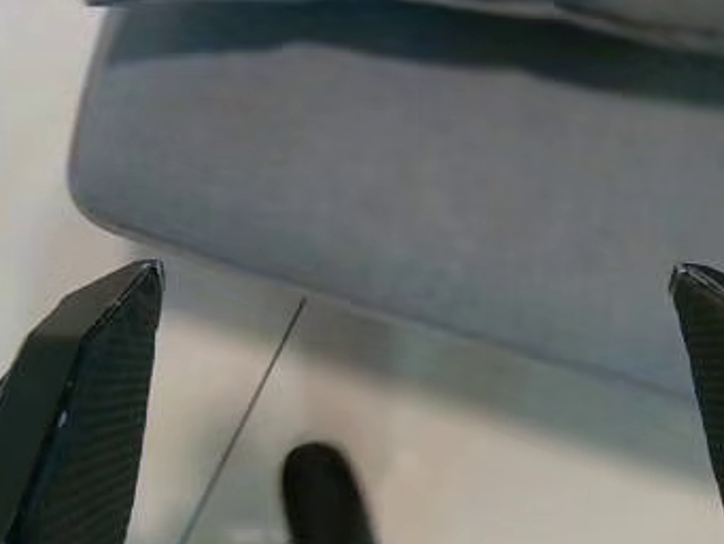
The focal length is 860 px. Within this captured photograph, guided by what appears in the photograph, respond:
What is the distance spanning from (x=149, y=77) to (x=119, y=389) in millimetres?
325

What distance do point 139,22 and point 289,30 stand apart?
78mm

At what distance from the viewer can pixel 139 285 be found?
0.326 feet

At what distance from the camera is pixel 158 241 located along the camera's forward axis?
0.397 m

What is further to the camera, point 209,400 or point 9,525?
point 209,400

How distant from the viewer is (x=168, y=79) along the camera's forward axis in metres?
0.390

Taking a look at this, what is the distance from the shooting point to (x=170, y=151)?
0.388 metres

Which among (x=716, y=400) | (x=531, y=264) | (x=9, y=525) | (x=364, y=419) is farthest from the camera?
(x=364, y=419)

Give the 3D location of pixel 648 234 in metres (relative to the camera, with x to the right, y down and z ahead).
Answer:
(0.113, -0.015, 0.340)

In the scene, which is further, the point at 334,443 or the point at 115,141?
the point at 334,443

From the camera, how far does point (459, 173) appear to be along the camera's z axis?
356 millimetres

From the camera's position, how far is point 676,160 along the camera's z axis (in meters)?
0.339

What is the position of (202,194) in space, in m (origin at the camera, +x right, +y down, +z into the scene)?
(-0.071, -0.035, 0.383)

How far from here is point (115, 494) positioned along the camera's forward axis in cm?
9.0

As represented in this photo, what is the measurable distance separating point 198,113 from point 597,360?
0.663ft

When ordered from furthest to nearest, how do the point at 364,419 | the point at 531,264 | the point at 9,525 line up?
the point at 364,419 → the point at 531,264 → the point at 9,525

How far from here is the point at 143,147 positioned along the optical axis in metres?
0.392

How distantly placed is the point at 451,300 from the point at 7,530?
0.991 feet

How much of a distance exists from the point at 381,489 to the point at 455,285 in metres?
0.402

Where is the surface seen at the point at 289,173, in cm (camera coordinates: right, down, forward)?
(-3.2, -4.3, 37.3)

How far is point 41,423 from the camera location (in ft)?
0.251

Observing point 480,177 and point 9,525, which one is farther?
point 480,177

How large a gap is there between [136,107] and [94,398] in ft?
1.084
